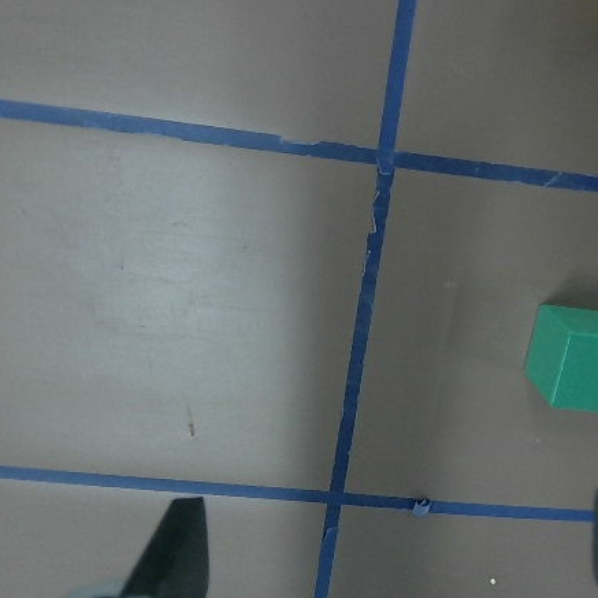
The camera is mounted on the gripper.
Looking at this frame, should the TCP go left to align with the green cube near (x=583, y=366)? No.
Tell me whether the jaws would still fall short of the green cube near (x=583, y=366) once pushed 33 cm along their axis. No.
